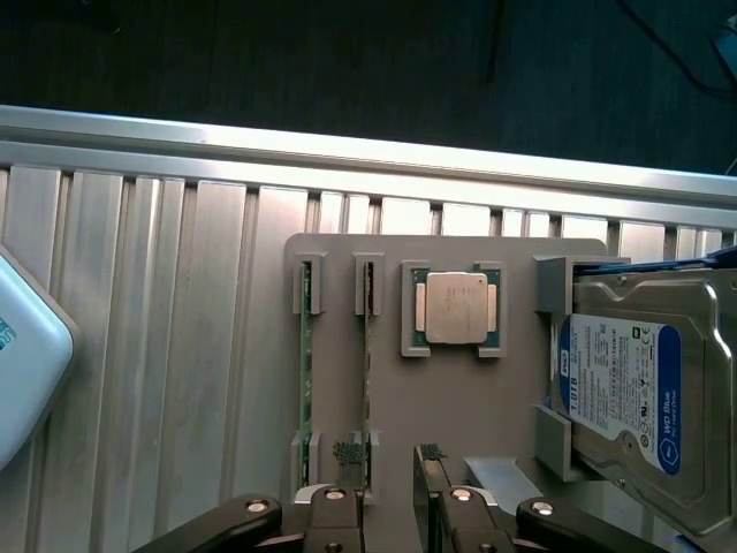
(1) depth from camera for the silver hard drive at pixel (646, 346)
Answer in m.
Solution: 0.19 m
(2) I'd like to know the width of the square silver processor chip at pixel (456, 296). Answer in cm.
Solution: 4 cm
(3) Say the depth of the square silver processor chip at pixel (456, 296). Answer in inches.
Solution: 11 in
